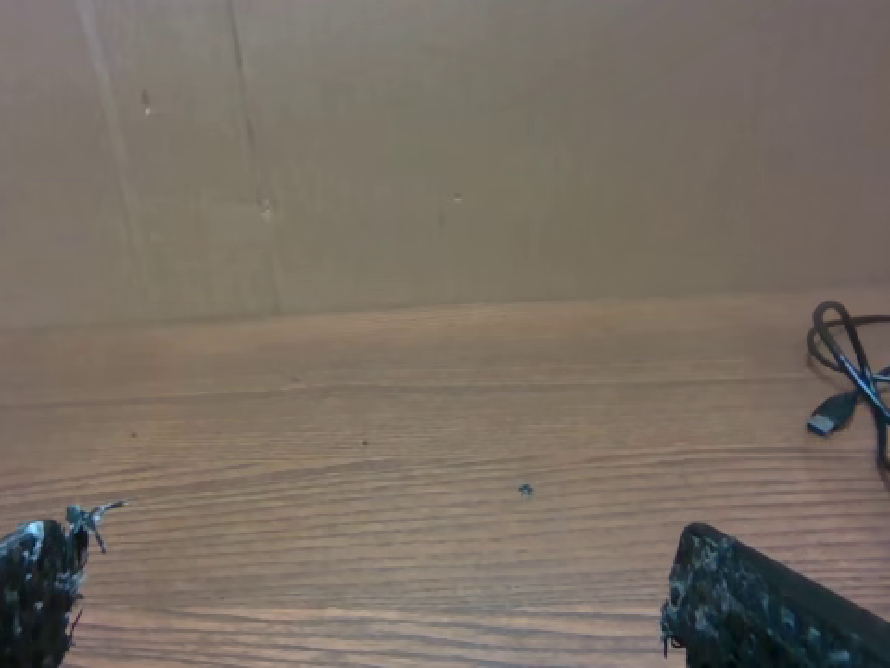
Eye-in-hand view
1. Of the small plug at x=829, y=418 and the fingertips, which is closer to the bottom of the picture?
the fingertips
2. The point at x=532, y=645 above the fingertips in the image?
no
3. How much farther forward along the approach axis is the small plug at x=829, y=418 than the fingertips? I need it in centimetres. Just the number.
26.9
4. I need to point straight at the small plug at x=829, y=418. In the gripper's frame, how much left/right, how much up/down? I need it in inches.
right: 11.7; down: 5.8
